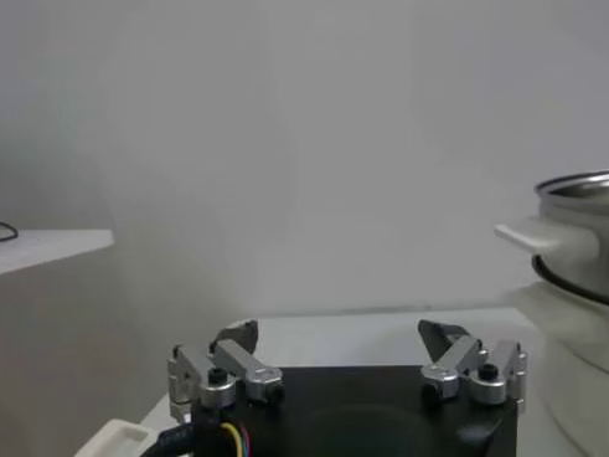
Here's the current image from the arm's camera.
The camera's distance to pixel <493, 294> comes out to 661 millimeters.
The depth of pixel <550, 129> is 604 millimeters.
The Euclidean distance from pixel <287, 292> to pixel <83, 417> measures 578 millimeters.
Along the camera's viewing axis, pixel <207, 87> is 709 millimeters out.
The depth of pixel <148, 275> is 803 millimeters.
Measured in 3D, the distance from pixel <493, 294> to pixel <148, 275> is 631 millimeters.
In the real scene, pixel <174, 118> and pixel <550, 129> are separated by 615 millimeters, point to point.
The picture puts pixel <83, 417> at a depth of 911 millimeters.
